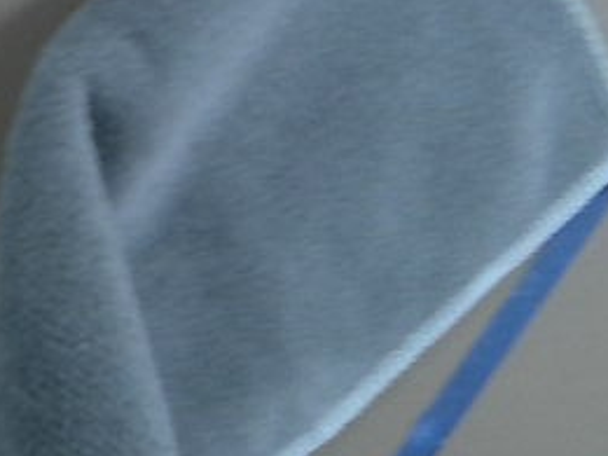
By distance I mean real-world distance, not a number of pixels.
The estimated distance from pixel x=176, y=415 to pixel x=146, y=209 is 1.9 inches.
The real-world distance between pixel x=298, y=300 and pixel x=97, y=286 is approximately 2.6 inches.
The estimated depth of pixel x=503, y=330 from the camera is 11.2 inches.
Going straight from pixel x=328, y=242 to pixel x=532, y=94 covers 2.6 inches.
